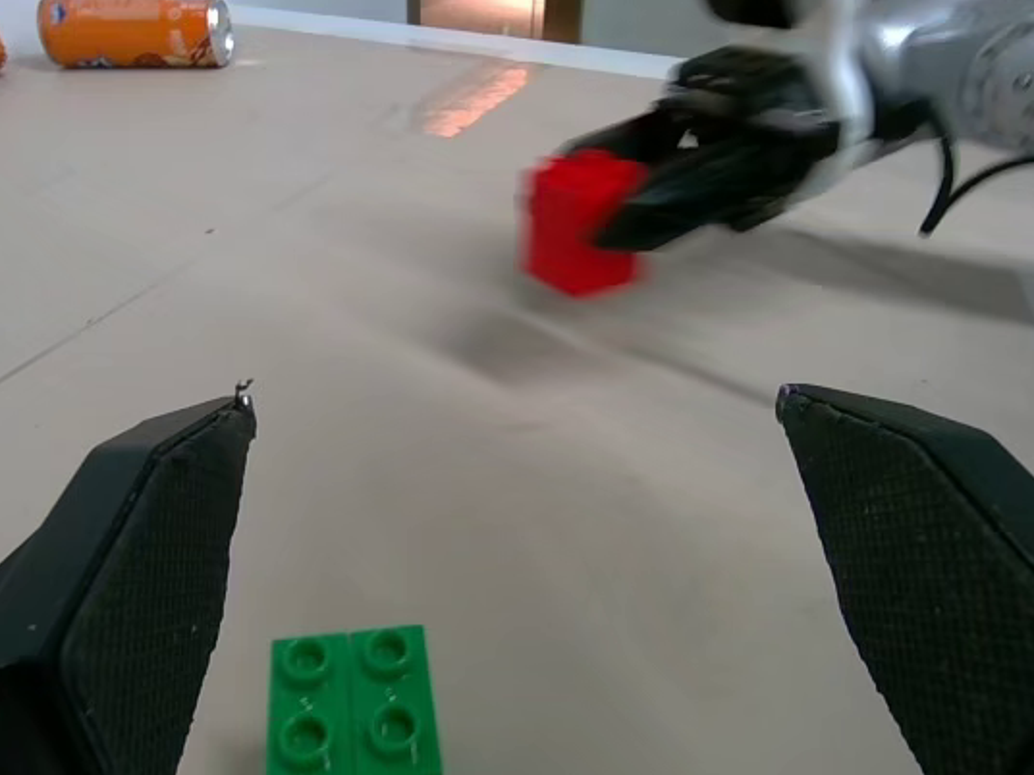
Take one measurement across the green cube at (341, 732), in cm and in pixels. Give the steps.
Actual size ≈ 3.1 cm
Edge pixels: (267, 732), (436, 732)
Size in the image = 436 − 267 = 169 px
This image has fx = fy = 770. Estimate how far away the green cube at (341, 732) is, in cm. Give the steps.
Distance = focal length × actual size ÷ size in the image = 770 × 3.1 ÷ 169 = 14.1 cm
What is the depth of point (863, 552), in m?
0.08
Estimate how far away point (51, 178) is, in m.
0.46
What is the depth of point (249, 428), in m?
0.10
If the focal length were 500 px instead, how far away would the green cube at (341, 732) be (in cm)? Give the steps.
Distance = focal length × actual size ÷ size in the image = 500 × 3.1 ÷ 169 = 9.2 cm
